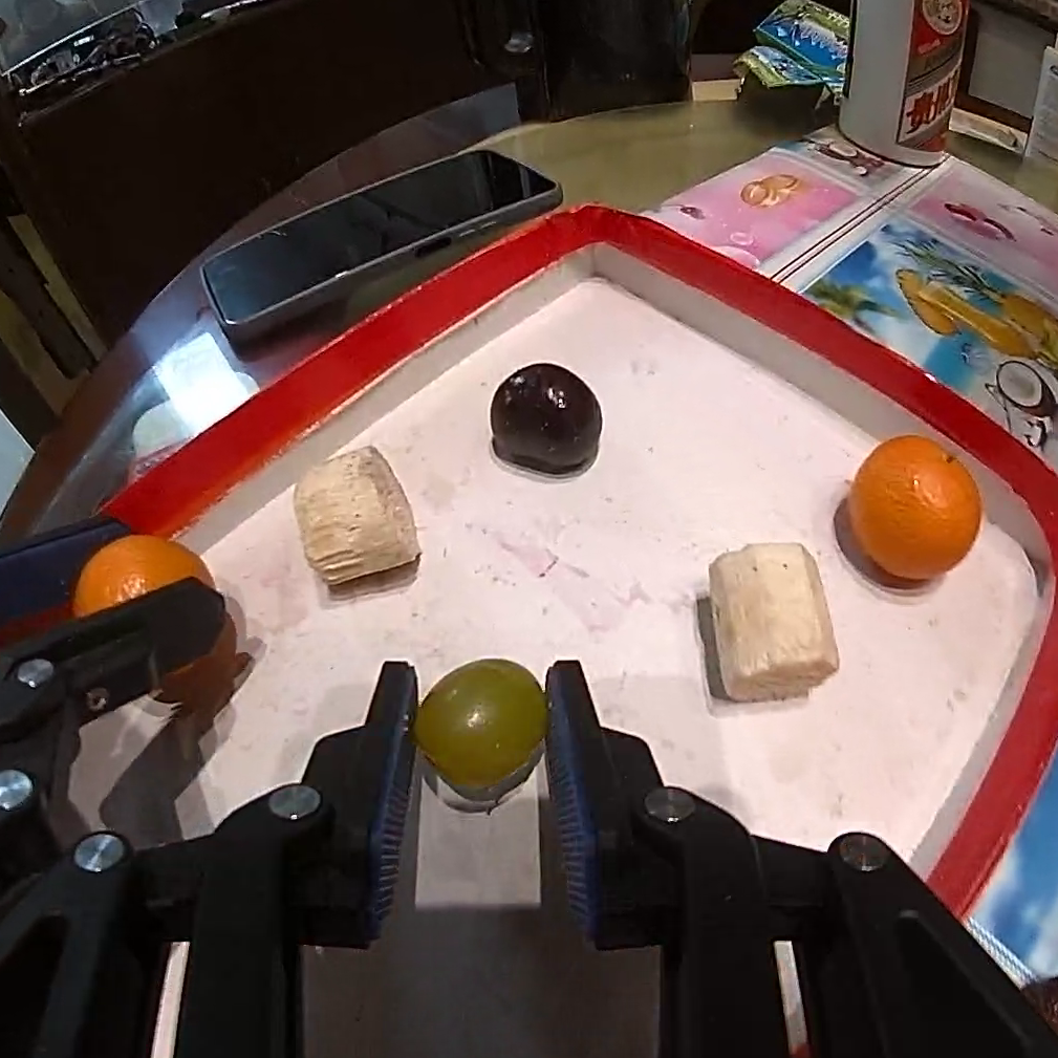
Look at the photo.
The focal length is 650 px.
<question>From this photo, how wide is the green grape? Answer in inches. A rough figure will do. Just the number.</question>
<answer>1</answer>
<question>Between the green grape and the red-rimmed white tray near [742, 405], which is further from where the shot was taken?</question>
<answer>red-rimmed white tray</answer>
